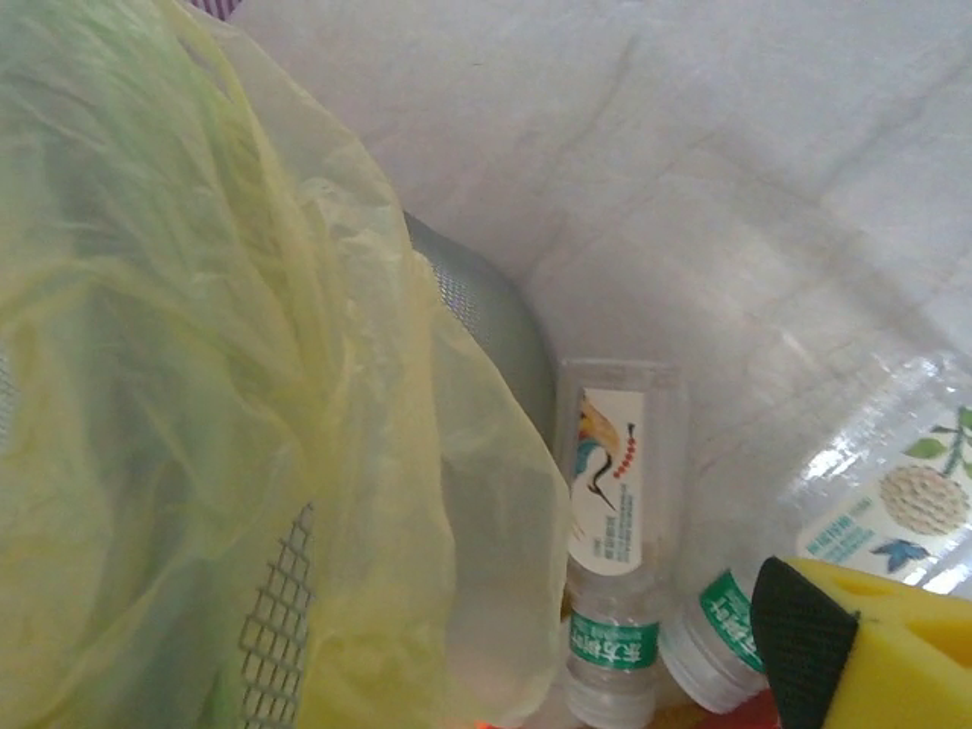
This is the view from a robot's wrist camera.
Prompt: If the photo is trimmed a little at a time from the top, which of the green leaf label at pixel (723, 603) or the printed label at pixel (605, 486) gets cut off first?
Response: the printed label

Prompt: Ranked by vertical place in the image, with rank 1 nearest the top edge, which of the green leaf label at pixel (723, 603) or the white-capped bottle at pixel (623, 409) has the higher-numbered rank?
Response: the green leaf label

Prompt: Would the green leaf label at pixel (723, 603) get closer to the centre if the camera's view shifted left?
Response: no

Prompt: From the middle of the image, which direction, right or left, should a sideways sweep go so that it reaches the border having never met the green leaf label at pixel (723, 603)?
Response: left

